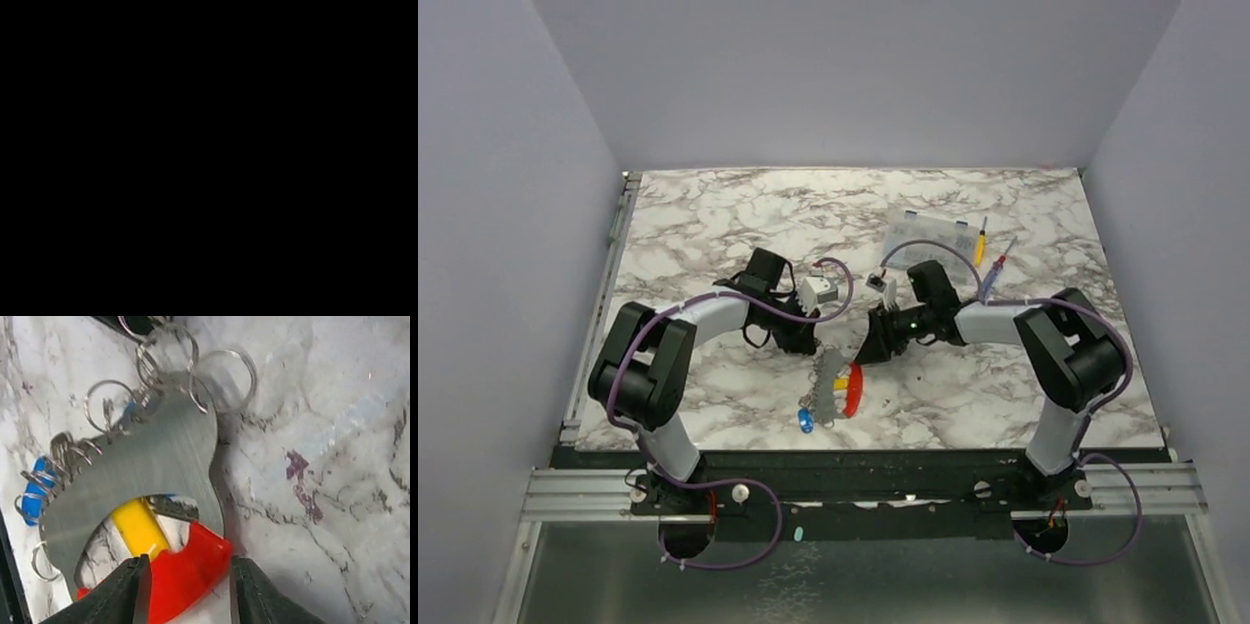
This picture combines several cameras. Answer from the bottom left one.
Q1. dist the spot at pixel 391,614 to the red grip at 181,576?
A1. 7.9 cm

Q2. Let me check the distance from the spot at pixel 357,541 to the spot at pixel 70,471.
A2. 15.5 cm

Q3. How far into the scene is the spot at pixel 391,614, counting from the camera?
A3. 12.5 cm

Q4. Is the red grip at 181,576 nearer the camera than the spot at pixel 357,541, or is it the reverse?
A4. The spot at pixel 357,541

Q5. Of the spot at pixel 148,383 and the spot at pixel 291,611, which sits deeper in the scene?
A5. The spot at pixel 148,383

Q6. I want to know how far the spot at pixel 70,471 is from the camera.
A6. 23.3 cm

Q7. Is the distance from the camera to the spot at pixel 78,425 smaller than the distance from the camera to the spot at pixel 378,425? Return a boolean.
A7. False

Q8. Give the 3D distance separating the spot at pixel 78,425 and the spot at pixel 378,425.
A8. 16.1 cm

